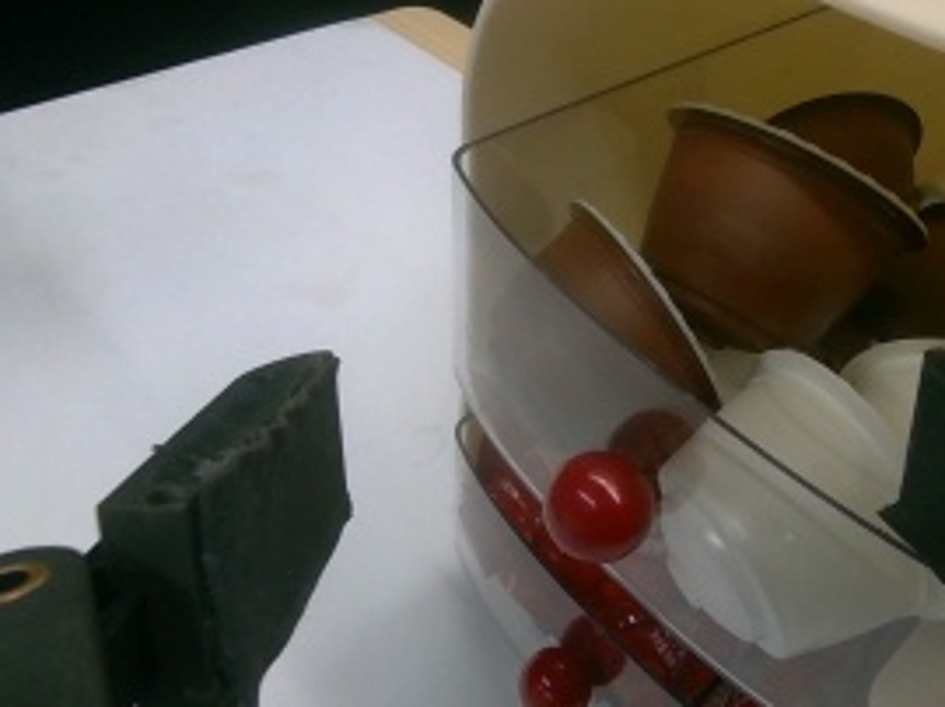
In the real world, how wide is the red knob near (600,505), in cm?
I'd estimate 1.6 centimetres.
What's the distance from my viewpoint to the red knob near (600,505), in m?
Roughly 0.112 metres from the viewpoint.
